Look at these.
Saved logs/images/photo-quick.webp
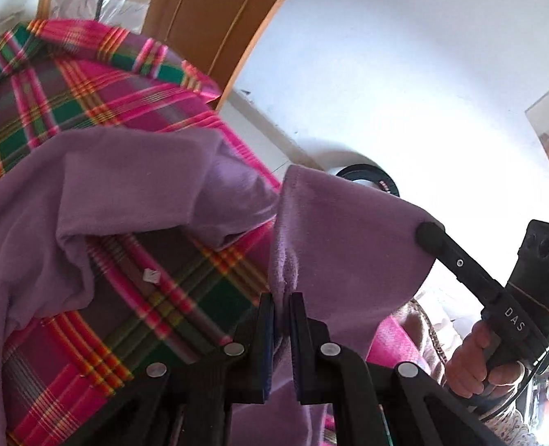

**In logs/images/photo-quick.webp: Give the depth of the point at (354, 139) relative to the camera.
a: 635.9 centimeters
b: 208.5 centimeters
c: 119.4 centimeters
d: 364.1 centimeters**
c: 119.4 centimeters

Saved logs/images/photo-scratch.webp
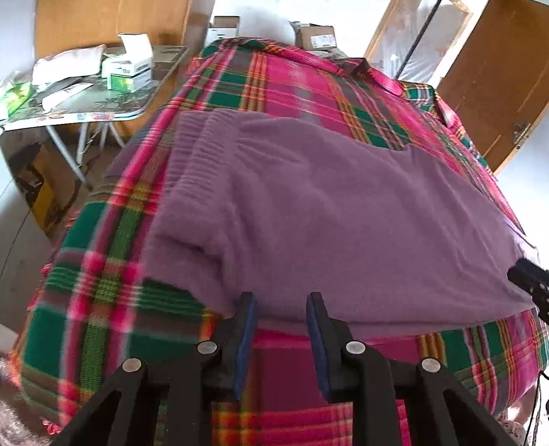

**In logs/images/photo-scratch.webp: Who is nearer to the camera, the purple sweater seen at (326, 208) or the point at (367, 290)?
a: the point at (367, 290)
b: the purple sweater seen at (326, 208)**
a: the point at (367, 290)

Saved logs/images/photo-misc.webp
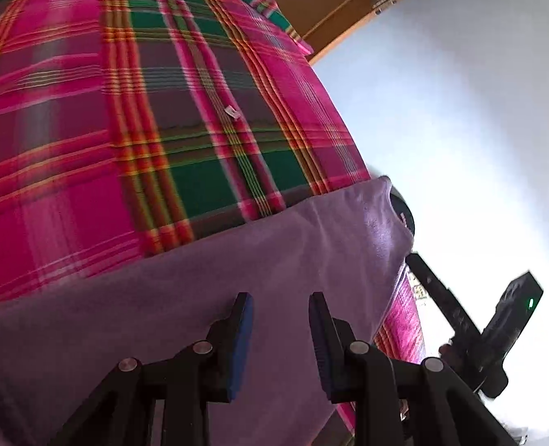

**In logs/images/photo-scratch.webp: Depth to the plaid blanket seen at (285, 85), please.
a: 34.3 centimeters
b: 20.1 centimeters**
a: 34.3 centimeters

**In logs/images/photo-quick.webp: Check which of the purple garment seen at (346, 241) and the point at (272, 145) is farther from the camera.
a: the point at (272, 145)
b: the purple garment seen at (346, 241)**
a: the point at (272, 145)

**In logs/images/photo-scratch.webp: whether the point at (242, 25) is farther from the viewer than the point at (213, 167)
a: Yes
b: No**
a: Yes

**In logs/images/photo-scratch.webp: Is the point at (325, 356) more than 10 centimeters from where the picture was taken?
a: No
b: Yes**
a: No

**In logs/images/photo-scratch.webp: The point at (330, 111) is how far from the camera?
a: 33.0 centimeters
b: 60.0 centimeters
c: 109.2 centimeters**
a: 33.0 centimeters

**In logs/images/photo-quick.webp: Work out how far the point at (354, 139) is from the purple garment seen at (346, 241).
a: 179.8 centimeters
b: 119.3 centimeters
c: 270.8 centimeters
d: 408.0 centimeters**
b: 119.3 centimeters

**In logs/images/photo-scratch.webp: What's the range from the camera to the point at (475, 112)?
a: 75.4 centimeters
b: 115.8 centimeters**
b: 115.8 centimeters

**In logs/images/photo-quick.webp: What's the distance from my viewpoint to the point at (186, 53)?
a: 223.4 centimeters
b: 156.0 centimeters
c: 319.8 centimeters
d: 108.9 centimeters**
d: 108.9 centimeters

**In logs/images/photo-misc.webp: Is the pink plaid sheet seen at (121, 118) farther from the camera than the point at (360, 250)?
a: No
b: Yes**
a: No

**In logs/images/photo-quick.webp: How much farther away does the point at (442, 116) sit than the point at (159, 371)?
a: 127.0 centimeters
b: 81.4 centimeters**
b: 81.4 centimeters

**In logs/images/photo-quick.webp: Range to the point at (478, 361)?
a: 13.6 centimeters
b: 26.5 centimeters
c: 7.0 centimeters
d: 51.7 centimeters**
a: 13.6 centimeters

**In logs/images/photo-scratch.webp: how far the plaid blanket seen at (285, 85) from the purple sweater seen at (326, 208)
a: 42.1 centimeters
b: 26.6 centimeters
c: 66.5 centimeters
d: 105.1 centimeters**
b: 26.6 centimeters

